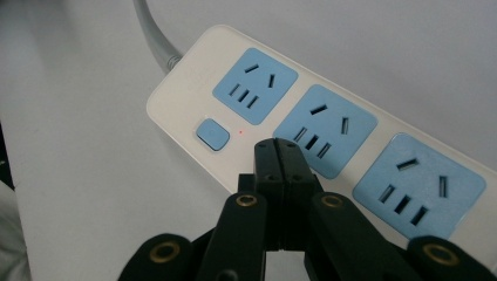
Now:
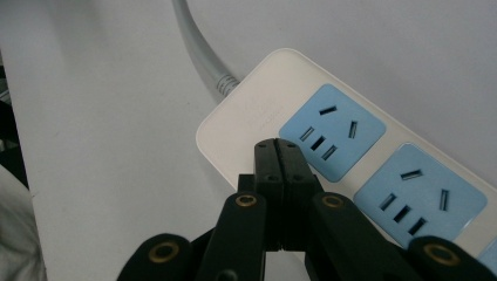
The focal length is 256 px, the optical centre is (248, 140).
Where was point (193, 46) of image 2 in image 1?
[153, 40]
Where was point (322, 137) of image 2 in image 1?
[248, 91]
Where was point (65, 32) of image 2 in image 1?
[44, 42]
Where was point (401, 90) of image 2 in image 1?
[326, 53]
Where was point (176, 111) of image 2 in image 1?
[139, 96]
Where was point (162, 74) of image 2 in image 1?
[127, 67]
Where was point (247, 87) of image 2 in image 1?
[188, 60]
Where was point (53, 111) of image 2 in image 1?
[34, 111]
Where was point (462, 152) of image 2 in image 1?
[378, 97]
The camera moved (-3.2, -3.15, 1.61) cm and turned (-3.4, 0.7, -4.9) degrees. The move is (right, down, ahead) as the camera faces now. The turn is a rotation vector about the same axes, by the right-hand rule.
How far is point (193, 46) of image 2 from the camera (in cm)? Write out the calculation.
In image 1: (153, 40)
Lens distortion: small
Without the rotation = (153, 40) rotated by (3.4, -0.7, 4.9) degrees = (157, 13)
Shift in x = 157 − 193 = -36 px
Pixels from centre = 157 − 248 = -91 px
Depth = (focal length × move right − pixels from centre × move ahead) / shift = (256 × (-3.2) − (-91) × 1.61) / (-36) = (-819.2 − (-146.51)) / (-36) = -672.69 / (-36) = 18.7 cm
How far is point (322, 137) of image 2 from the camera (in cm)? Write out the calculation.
In image 1: (248, 91)
Lens distortion: small
Without the rotation = (248, 91) rotated by (3.4, -0.7, 4.9) degrees = (250, 75)
Shift in x = 250 − 322 = -72 px
Pixels from centre = 250 − 248 = 2 px
Depth = (focal length × move right − pixels from centre × move ahead) / shift = (256 × (-3.2) − 2 × 1.61) / (-72) = (-819.2 − 3.22) / (-72) = -822.42 / (-72) = 11.4 cm
